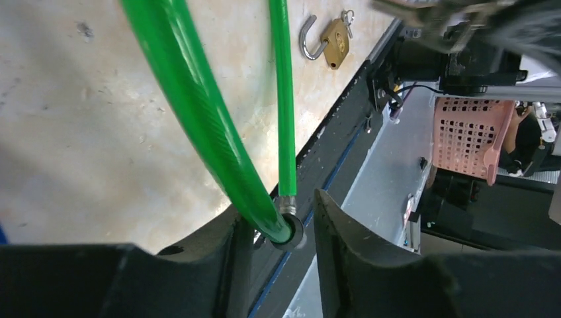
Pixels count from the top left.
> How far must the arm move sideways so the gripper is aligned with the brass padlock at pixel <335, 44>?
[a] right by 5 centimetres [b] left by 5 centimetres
[a] right by 5 centimetres
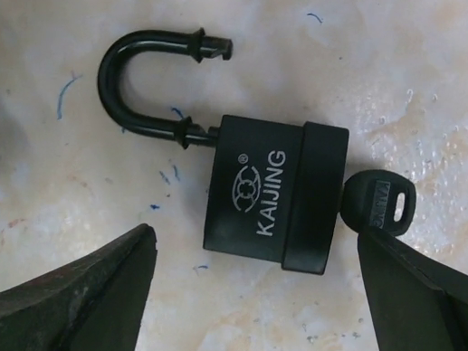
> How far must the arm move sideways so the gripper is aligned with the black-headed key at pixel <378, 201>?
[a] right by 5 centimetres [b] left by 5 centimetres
[a] right by 5 centimetres
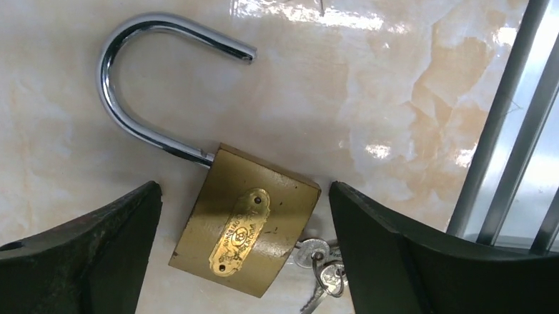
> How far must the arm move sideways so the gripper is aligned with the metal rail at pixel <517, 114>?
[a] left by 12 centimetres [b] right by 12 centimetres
[b] right by 12 centimetres
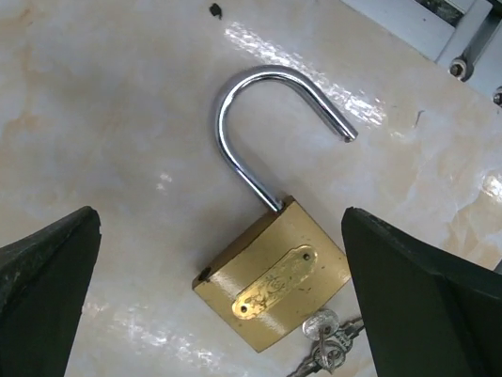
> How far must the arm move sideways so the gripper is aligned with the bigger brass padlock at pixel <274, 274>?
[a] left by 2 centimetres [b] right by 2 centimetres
[b] right by 2 centimetres
